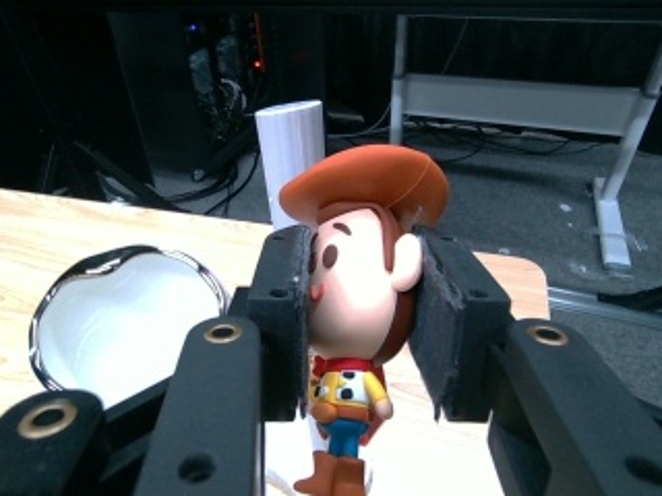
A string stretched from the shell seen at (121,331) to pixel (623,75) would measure 181.0 centimeters.
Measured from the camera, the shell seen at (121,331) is 34.3 centimeters away.
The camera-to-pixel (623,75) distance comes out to 155.6 centimeters.
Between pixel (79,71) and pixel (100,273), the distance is 139.9 centimeters.
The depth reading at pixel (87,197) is 156.7 centimeters.
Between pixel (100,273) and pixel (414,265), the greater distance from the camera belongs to pixel (100,273).
